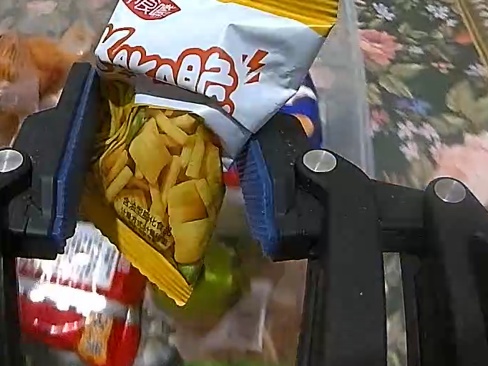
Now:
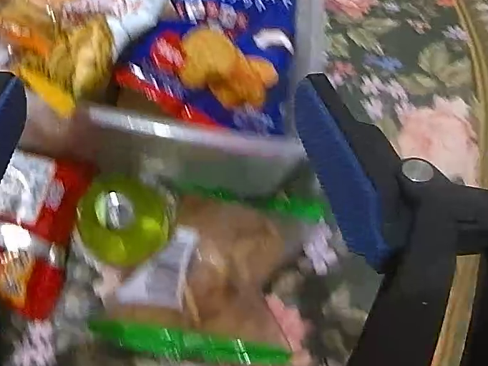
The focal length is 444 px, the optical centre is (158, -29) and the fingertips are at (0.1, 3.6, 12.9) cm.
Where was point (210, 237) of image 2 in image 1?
[284, 285]
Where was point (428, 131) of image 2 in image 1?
[461, 165]
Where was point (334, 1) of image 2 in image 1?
[362, 50]
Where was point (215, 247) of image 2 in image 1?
[289, 293]
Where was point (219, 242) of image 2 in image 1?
[293, 288]
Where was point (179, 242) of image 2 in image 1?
[255, 292]
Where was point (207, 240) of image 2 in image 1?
[282, 287]
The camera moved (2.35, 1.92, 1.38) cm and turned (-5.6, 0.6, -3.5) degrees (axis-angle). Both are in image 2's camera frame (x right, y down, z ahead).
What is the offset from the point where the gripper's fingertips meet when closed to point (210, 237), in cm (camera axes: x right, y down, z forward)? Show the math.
Same point in image 1: (284, 285)
Lens distortion: too large to triangulate
Depth by eye: about 14.8 cm
Right of the camera: about 2.0 cm
Down from the camera: about 10.3 cm
From the fingertips = (right, down, depth) - fingertips = (2.0, 10.3, 14.8) - (0.1, 3.6, 12.9) = (1.9, 6.7, 1.9) cm
Would the fingertips close on that exact spot? no
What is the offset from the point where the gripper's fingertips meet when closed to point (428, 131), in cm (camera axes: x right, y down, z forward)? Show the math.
Same point in image 1: (461, 165)
Lens distortion: too large to triangulate
Depth by eye: about 20.1 cm
Right of the camera: about 15.0 cm
Down from the camera: about 8.9 cm
From the fingertips = (right, down, depth) - fingertips = (15.0, 8.9, 20.1) - (0.1, 3.6, 12.9) = (14.9, 5.3, 7.2) cm
Would the fingertips close on that exact spot? no
